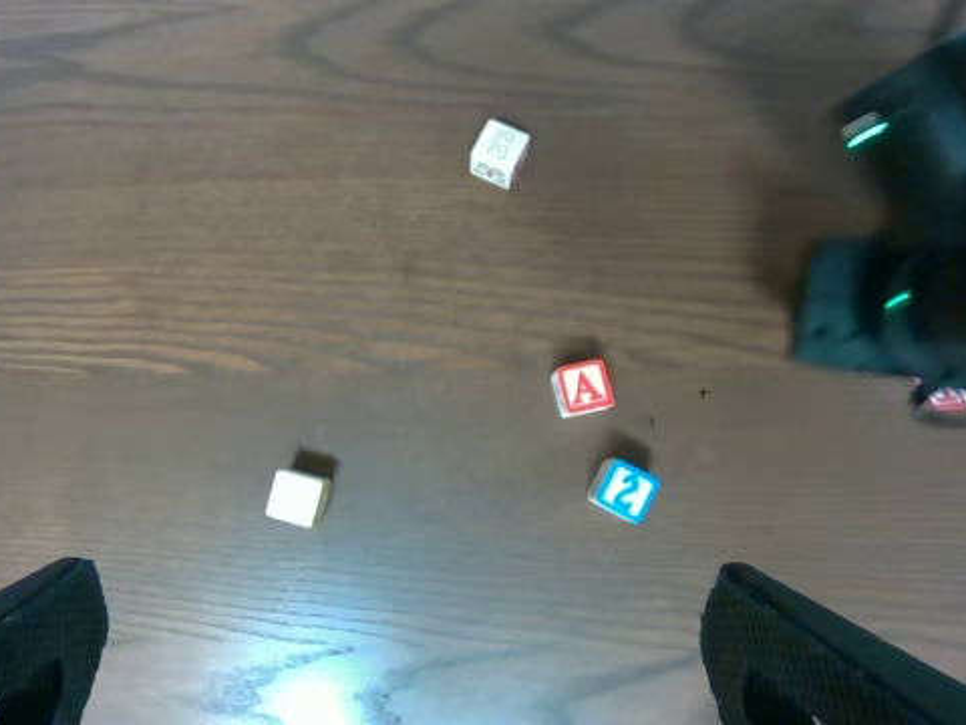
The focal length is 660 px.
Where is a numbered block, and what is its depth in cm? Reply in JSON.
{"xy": [626, 486], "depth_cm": 39.4}
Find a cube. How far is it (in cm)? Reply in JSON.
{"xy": [498, 154], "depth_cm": 43.5}
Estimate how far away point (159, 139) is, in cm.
49.7
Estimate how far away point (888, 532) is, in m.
0.40
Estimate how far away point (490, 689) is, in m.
0.41
